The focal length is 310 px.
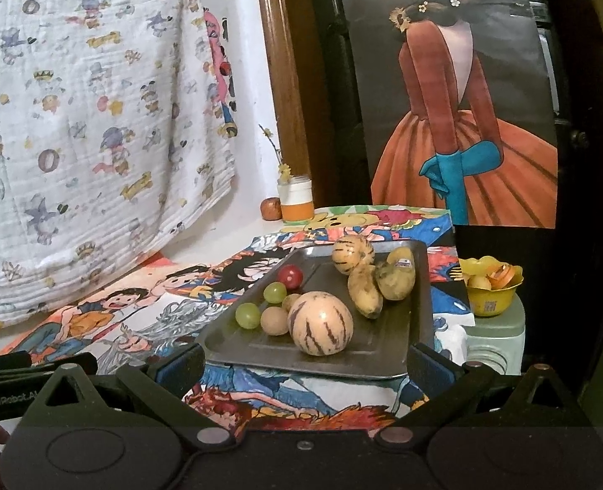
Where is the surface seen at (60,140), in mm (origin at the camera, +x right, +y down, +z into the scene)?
(-343, -158, 332)

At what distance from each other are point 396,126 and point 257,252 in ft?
1.892

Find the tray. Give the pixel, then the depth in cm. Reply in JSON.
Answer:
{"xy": [385, 358], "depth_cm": 21.4}

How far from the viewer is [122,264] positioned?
0.451 meters

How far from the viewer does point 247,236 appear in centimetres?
66.3

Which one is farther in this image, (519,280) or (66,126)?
(519,280)

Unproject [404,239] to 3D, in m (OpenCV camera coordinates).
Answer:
(0.154, -0.010, 0.454)

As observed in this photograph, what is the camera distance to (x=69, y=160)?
0.351 meters

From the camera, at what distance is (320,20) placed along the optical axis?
0.811m

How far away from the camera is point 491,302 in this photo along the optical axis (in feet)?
2.005

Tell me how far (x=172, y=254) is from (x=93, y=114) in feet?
1.017

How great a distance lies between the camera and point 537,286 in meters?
0.757

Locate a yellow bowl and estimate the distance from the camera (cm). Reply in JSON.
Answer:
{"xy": [492, 293], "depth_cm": 60.1}

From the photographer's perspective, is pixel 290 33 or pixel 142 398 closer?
pixel 142 398

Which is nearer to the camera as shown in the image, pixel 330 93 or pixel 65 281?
pixel 65 281

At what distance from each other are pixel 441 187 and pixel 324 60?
1.725ft

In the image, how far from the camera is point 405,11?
69.0 cm

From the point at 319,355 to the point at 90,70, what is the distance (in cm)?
52.6

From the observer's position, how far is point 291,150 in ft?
2.551
